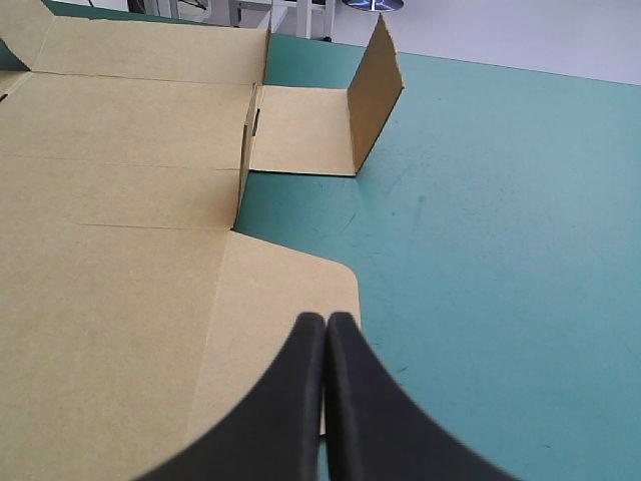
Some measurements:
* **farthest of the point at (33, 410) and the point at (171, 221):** The point at (171, 221).
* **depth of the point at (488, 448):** 280 mm.
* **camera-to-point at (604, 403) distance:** 307 mm.
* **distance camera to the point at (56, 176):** 441 mm.
